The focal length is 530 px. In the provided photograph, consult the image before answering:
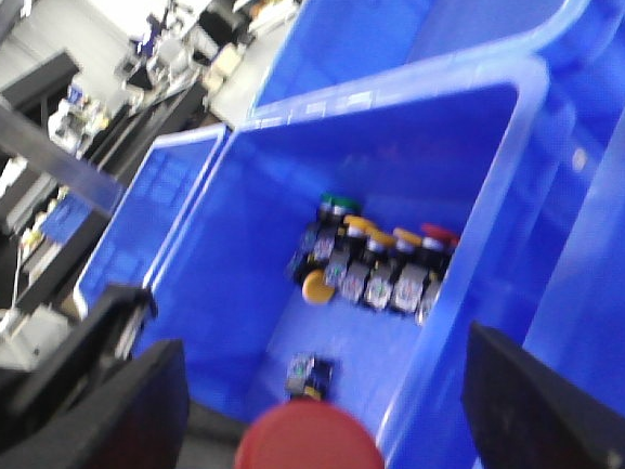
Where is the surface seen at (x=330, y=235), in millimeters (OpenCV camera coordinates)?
(20, 1, 590)

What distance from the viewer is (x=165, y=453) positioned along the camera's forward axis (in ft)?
0.336

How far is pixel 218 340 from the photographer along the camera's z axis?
0.623m

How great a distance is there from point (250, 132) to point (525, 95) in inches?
14.04

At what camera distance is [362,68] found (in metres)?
0.681

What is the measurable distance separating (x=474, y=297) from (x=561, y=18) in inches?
5.64

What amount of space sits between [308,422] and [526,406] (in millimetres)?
58

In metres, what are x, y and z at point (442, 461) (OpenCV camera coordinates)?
(0.055, 0.097, 0.230)

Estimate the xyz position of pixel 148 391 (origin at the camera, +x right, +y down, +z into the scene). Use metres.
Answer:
(-0.029, 0.027, 0.094)

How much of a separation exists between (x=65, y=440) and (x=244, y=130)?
1.699ft

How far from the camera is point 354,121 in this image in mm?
411

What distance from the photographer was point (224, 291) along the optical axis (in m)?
0.621

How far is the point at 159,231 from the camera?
101.4 cm

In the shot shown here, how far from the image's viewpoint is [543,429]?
0.268 ft

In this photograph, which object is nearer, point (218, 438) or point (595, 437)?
point (595, 437)

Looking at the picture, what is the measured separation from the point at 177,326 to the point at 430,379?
0.426m

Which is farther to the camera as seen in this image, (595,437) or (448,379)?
(448,379)

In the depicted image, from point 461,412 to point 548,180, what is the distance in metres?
0.117

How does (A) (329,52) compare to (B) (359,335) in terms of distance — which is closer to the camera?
(B) (359,335)

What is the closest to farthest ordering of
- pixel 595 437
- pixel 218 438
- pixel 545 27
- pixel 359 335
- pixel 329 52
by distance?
pixel 595 437, pixel 218 438, pixel 545 27, pixel 359 335, pixel 329 52

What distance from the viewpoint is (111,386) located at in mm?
93

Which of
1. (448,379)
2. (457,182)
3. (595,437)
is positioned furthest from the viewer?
(457,182)

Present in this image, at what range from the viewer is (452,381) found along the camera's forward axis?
9.12 inches
